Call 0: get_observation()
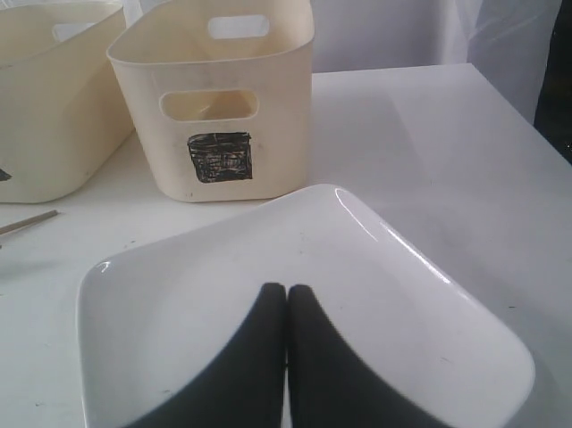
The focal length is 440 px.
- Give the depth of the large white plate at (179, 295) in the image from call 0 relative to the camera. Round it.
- 0.33 m.
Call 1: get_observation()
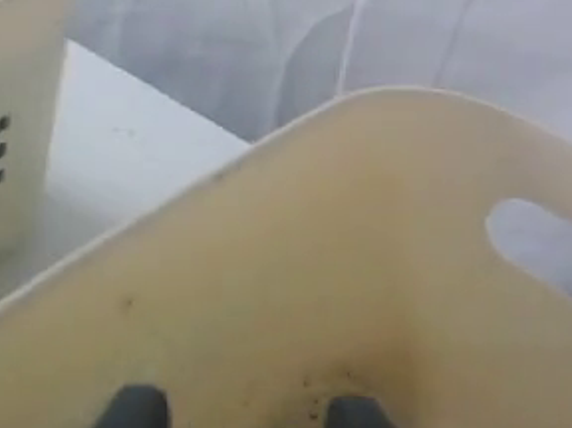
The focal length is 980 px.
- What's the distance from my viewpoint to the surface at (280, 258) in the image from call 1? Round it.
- 0.34 m.
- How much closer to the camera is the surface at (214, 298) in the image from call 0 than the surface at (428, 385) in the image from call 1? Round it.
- 0.08 m.
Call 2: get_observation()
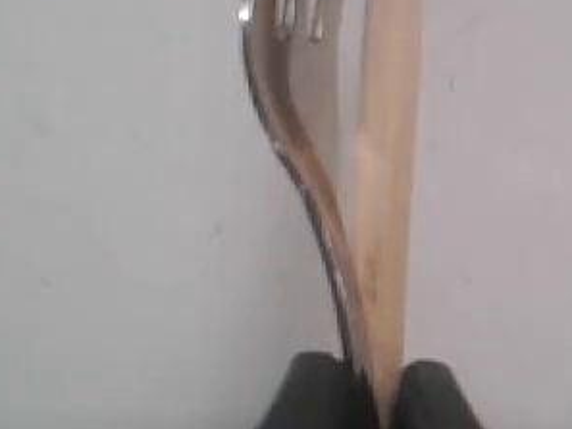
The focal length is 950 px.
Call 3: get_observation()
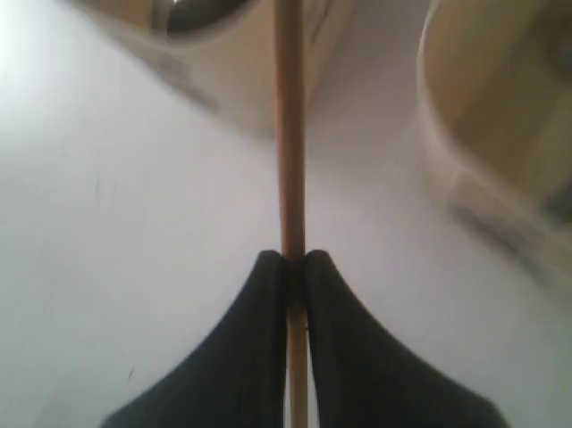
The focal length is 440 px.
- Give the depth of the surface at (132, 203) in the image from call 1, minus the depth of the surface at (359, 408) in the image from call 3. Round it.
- 0.38 m.
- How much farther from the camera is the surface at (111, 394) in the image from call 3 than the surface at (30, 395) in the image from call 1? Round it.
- 0.09 m.
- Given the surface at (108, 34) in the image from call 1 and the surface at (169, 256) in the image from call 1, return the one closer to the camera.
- The surface at (169, 256) in the image from call 1.
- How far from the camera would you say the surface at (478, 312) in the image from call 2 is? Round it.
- 0.16 m.
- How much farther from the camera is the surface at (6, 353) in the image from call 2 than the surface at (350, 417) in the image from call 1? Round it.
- 0.05 m.
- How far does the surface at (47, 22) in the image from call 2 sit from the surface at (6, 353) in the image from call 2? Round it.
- 0.05 m.
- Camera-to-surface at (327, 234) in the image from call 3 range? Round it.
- 0.34 m.
